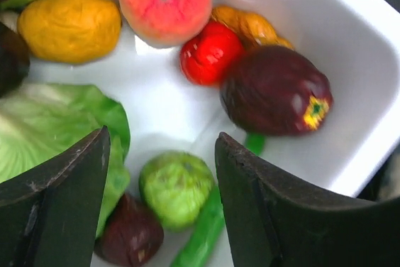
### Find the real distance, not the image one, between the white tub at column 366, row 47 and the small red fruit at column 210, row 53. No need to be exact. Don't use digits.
One hundred twelve millimetres

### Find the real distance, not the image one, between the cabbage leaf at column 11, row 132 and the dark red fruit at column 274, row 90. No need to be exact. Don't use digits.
One hundred ninety-eight millimetres

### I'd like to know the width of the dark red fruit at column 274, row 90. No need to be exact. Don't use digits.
Seventy-nine millimetres

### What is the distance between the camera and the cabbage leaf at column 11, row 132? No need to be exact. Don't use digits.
Two hundred thirty-six millimetres

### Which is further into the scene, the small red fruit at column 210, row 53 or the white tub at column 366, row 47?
The small red fruit

